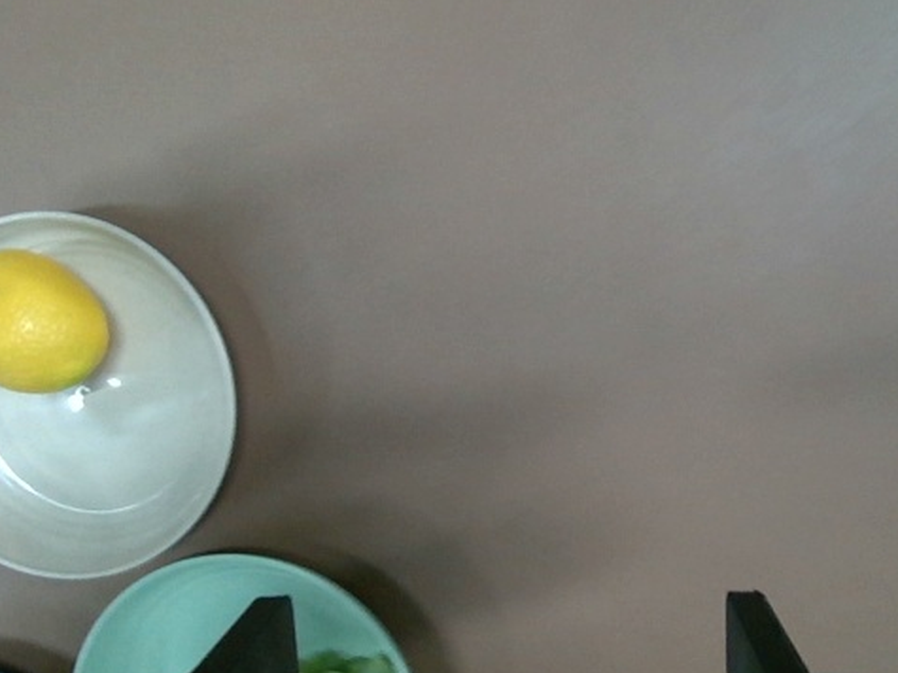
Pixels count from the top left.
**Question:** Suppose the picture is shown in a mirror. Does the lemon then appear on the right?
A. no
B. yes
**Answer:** B

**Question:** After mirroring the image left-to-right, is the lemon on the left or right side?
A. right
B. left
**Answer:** A

